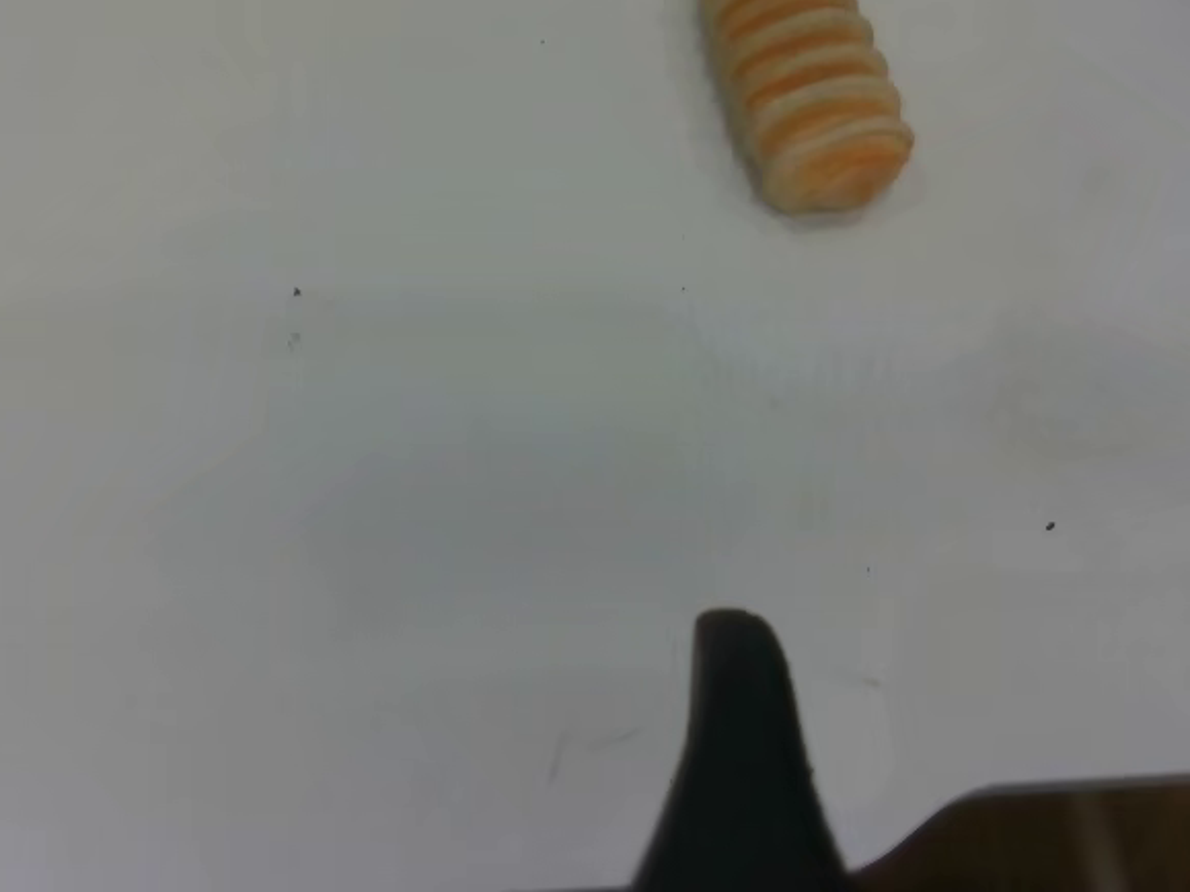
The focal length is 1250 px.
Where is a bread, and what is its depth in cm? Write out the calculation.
Pixel: (812, 101)
Endpoints: (724, 91), (872, 35)
Span in pixels = sqrt((872 - 724)^2 + (91 - 35)^2) = 158 px
Real span: about 6.3 cm
Distance from the camera = focal length * real span / span in pixels = 1250 * 6.3 / 158 = 49.8 cm
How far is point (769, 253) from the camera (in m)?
0.520
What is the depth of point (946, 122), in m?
0.553
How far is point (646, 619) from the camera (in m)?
0.440
